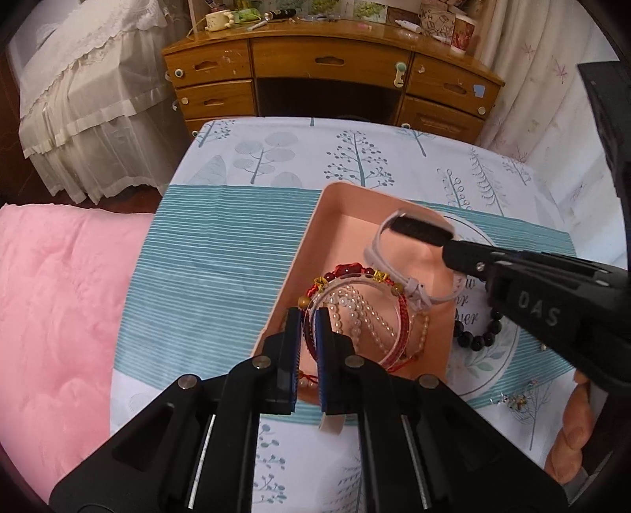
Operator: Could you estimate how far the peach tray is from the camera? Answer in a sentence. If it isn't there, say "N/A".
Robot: It's 0.195 meters away.
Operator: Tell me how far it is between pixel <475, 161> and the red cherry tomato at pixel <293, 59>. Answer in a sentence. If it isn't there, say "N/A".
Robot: N/A
